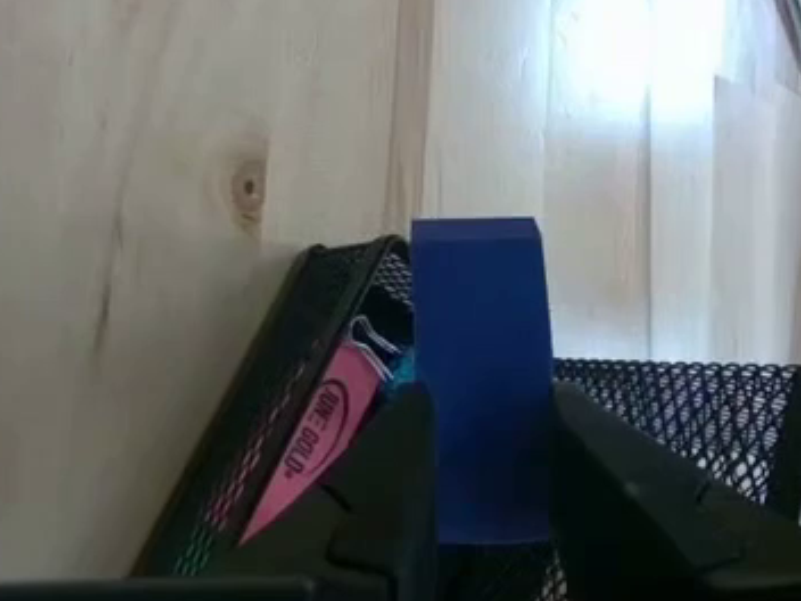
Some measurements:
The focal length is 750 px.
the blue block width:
1.7 cm.
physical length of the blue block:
4.6 cm.
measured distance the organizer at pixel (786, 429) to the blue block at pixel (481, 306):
5.6 cm.
